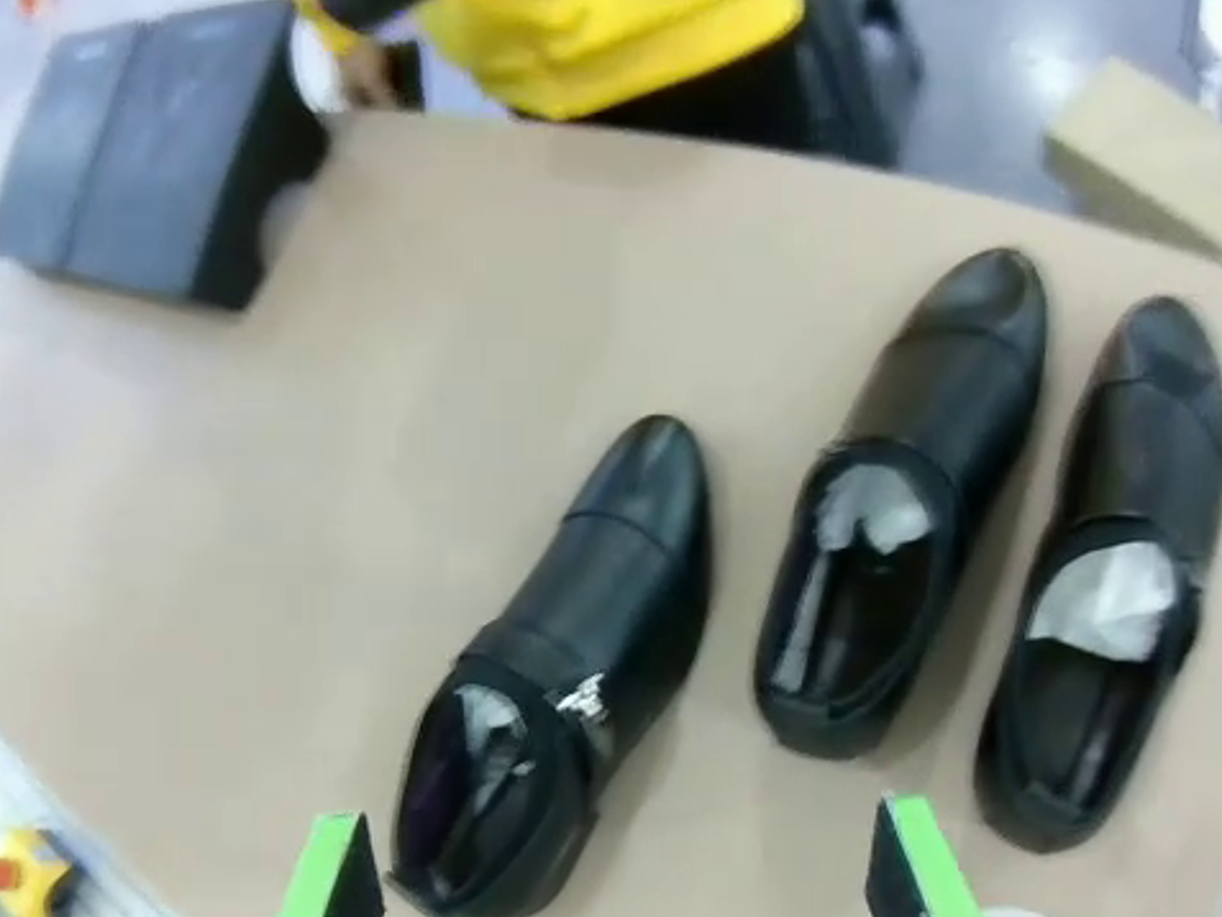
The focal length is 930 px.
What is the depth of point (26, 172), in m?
0.756
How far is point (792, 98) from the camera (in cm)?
76.7
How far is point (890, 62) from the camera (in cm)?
137.3
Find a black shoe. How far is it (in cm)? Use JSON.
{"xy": [567, 677], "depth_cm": 40.6}
